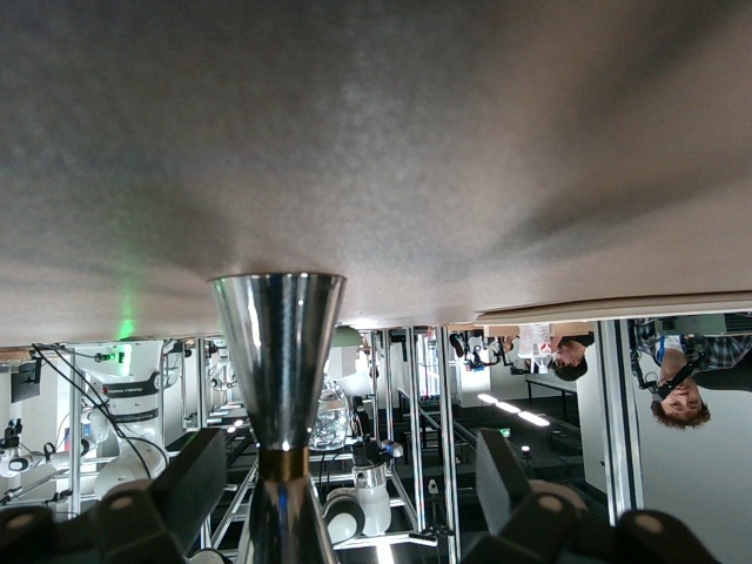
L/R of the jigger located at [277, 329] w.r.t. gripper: left
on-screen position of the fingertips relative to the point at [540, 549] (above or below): above
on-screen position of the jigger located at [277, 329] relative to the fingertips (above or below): above
